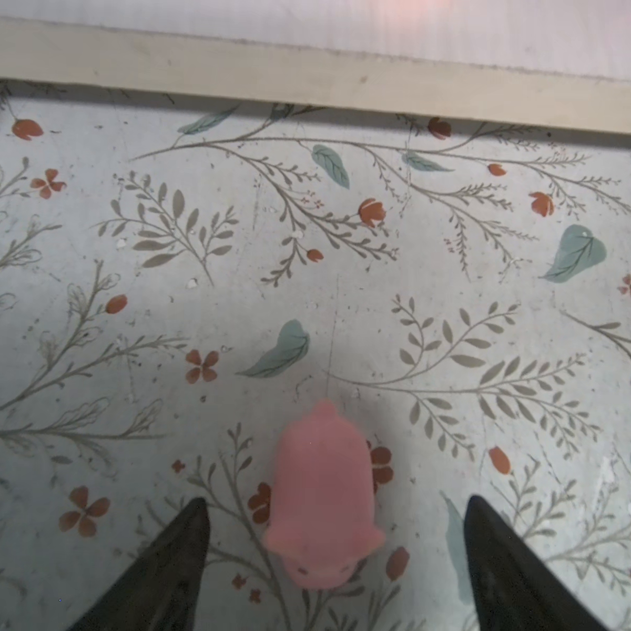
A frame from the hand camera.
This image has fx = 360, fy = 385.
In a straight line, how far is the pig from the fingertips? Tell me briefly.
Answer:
About 0.3 inches.
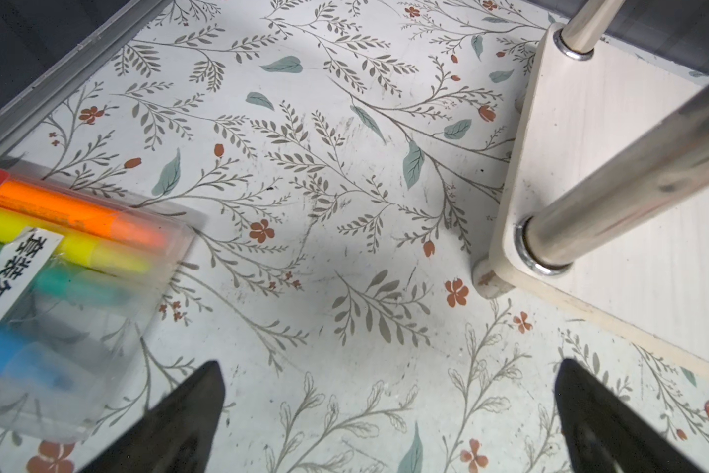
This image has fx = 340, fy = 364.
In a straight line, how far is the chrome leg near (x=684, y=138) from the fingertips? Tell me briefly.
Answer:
About 4.2 inches.
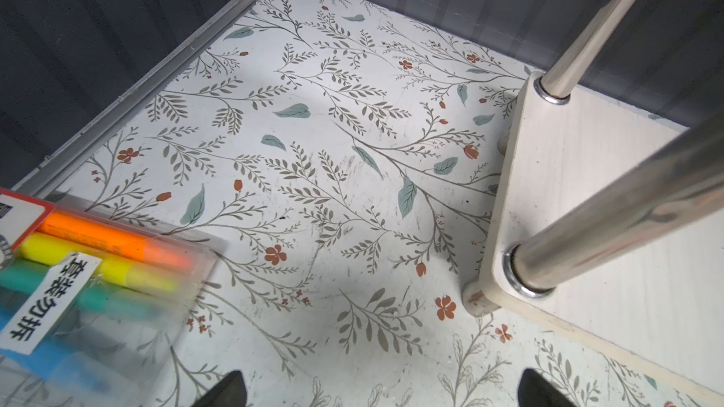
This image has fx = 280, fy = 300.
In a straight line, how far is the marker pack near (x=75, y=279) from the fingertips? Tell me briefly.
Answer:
About 7.1 inches.
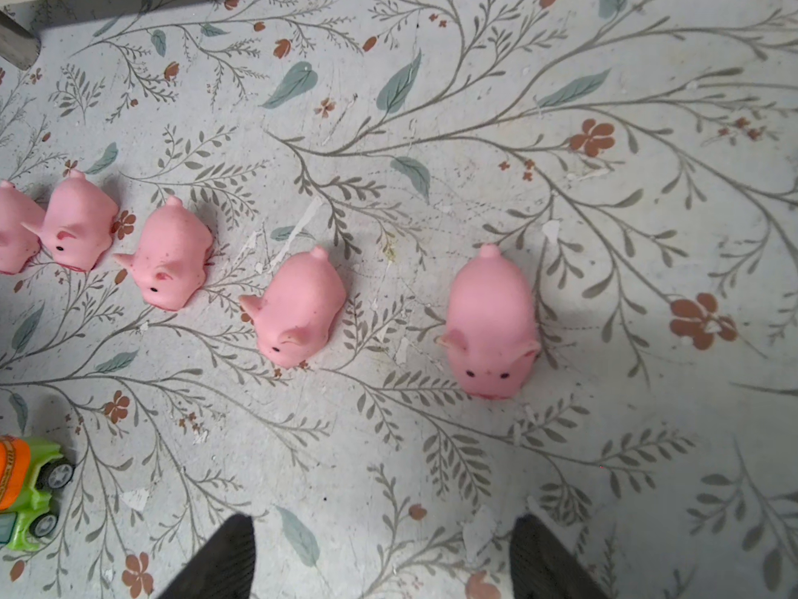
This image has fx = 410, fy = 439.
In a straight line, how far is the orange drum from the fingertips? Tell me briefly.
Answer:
About 7.7 inches.
